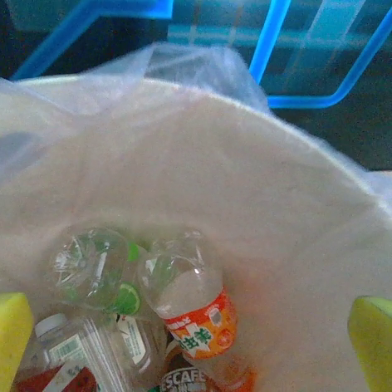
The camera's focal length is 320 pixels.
Projected onto the approach axis, the distance from the fingertips to the orange-labelled bottle near x=200, y=320 comes to 9.7 centimeters.
You point straight at the orange-labelled bottle near x=200, y=320 after moving 0.9 centimeters to the right and 11.3 centimeters down.
